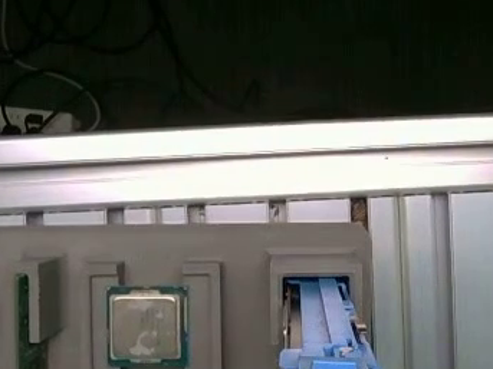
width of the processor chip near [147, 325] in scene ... 0.04m
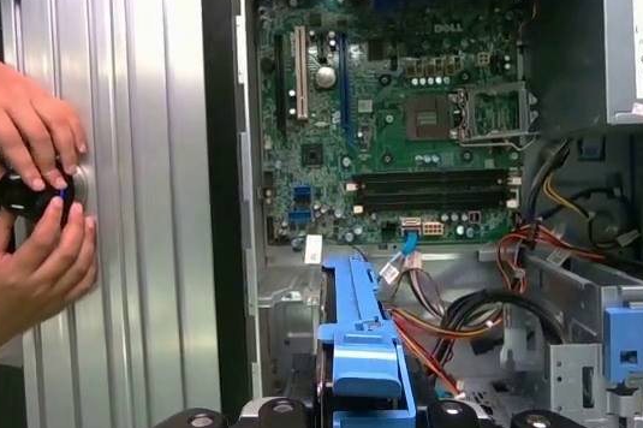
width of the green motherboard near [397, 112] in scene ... 0.25m
